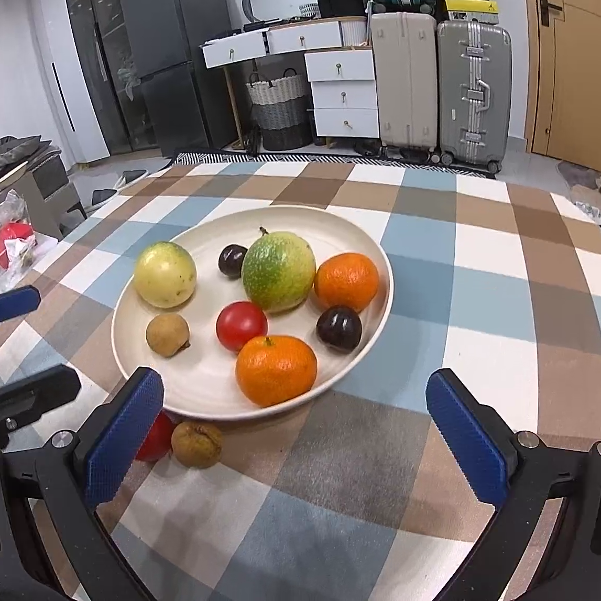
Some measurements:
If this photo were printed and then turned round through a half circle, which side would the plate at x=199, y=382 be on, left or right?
Right

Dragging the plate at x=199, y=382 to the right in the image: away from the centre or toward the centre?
Toward the centre

